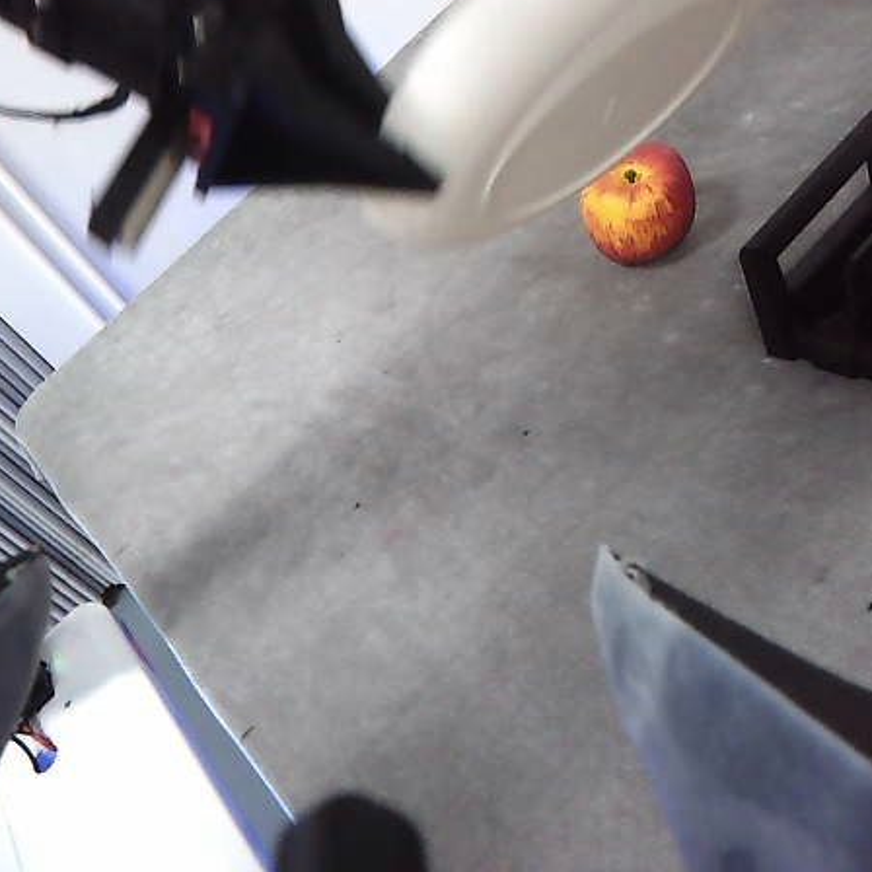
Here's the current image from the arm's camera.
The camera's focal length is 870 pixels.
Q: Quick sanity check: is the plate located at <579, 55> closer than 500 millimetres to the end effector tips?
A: yep
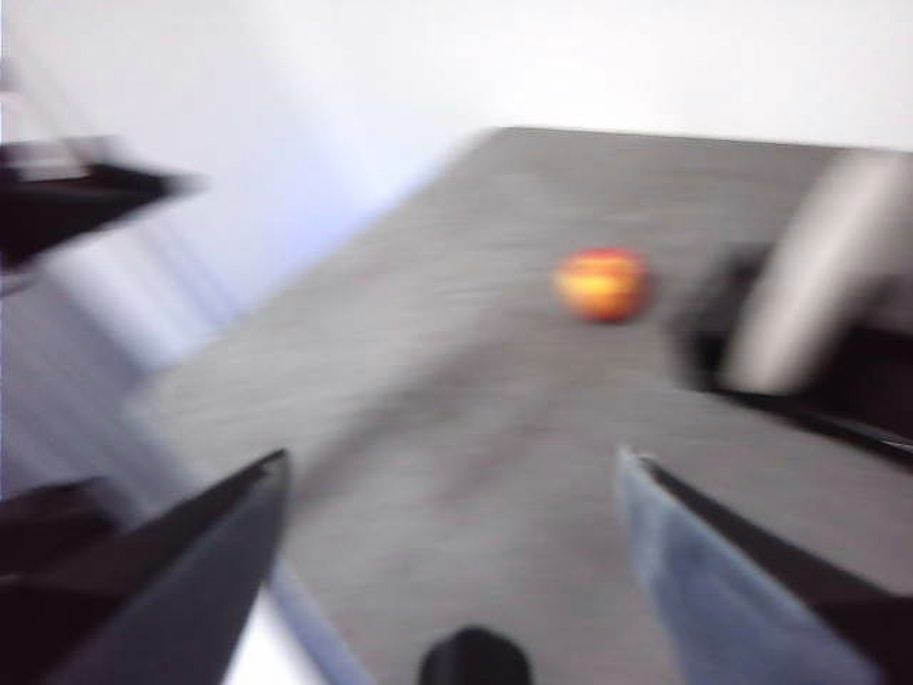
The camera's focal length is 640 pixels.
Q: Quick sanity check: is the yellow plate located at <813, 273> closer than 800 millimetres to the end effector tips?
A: yep
